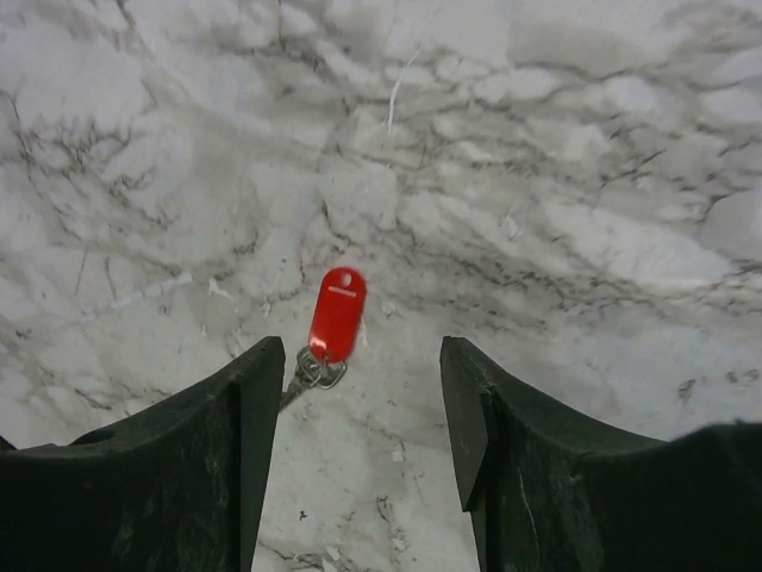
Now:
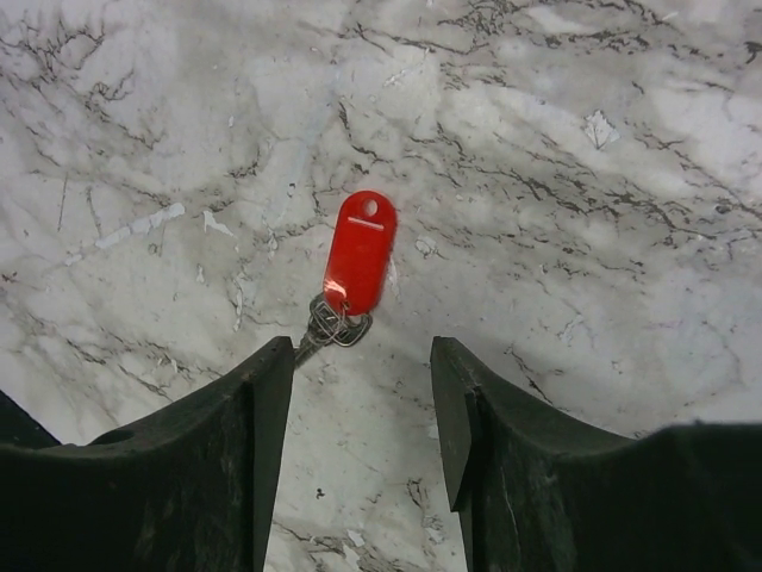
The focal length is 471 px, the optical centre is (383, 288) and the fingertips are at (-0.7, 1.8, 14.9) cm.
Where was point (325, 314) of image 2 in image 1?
[309, 363]
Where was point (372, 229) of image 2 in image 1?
[347, 296]
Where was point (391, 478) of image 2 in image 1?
[362, 497]
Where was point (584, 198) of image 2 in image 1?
[502, 275]
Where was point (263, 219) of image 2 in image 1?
[259, 287]
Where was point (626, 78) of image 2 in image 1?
[526, 193]
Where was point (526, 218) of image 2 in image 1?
[462, 289]
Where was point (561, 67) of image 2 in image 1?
[482, 183]
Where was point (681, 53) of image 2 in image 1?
[560, 178]
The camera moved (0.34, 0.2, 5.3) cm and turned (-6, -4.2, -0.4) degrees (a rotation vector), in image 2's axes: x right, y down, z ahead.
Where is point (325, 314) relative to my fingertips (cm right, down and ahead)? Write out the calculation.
In image 1: (309, 363)
Lens distortion: small
Corrected for the turn = (309, 363) rotated by (6, 4.2, 0.4) degrees = (344, 312)
Parallax in x = 344 − 325 = 19 px
Pixels from centre = 344 − 383 = -39 px
Depth = (focal length × move right − pixels from centre × move ahead) ÷ parallax = (471 × 0.34 − (-39) × 5.3) ÷ 19 = (160.14 − (-206.7)) ÷ 19 = 366.84 ÷ 19 = 19.3 cm
Right of the camera = (x − centre x) × depth ÷ focal length = (325 − 383) × 19.3 ÷ 471 = -2.4 cm
Down from the camera = (y − centre y) × depth ÷ focal length = (314 − 288) × 19.3 ÷ 471 = 1.1 cm
Offset = (right, down, depth) − fingertips = (-2.4, 1.1, 19.3) − (-0.7, 1.8, 14.9) = (-1.7, -0.7, 4.4) cm
Between the fingers? no
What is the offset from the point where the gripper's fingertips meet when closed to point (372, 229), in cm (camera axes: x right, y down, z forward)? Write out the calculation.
In image 1: (347, 296)
Lens distortion: small
Corrected for the turn = (347, 296) rotated by (6, 4.2, 0.4) degrees = (382, 246)
Parallax in y = 246 − 229 = 17 px
Pixels from centre = 246 − 288 = -42 px
Depth = (focal length × move down − pixels from centre × move ahead) ÷ parallax = (471 × 0.2 − (-42) × 5.3) ÷ 17 = (94.2 − (-222.6)) ÷ 17 = 316.8 ÷ 17 = 18.6 cm
Right of the camera = (x − centre x) × depth ÷ focal length = (372 − 383) × 18.6 ÷ 471 = -0.4 cm
Down from the camera = (y − centre y) × depth ÷ focal length = (229 − 288) × 18.6 ÷ 471 = -2.3 cm
Offset = (right, down, depth) − fingertips = (-0.4, -2.3, 18.6) − (-0.7, 1.8, 14.9) = (0.3, -4.1, 3.7) cm
Between the fingers? no
